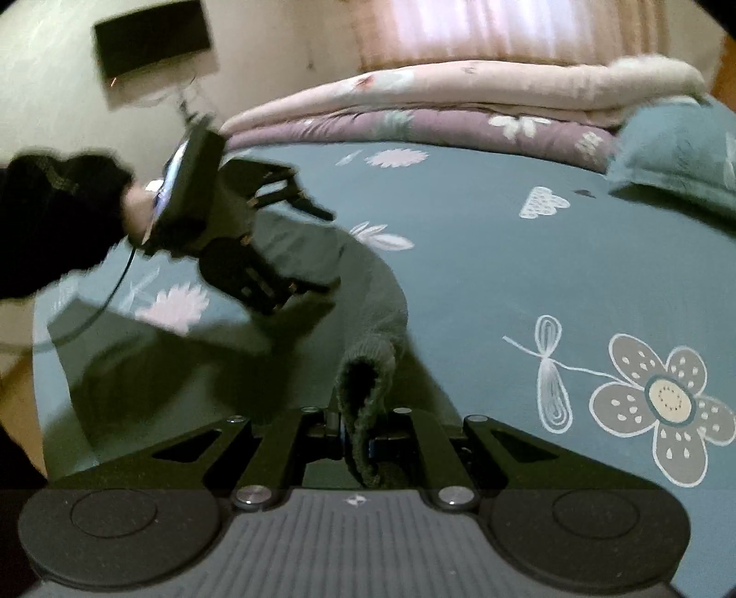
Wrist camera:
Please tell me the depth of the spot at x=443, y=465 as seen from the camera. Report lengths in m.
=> about 0.065 meters
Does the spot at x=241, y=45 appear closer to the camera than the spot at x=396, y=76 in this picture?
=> nope
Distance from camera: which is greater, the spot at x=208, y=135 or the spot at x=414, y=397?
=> the spot at x=414, y=397
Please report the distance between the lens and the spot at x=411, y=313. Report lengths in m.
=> about 0.320 meters
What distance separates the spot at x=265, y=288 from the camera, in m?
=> about 0.302 meters
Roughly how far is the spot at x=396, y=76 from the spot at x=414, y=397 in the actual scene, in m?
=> about 0.871 meters
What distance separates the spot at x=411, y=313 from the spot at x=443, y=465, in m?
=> about 0.259 meters
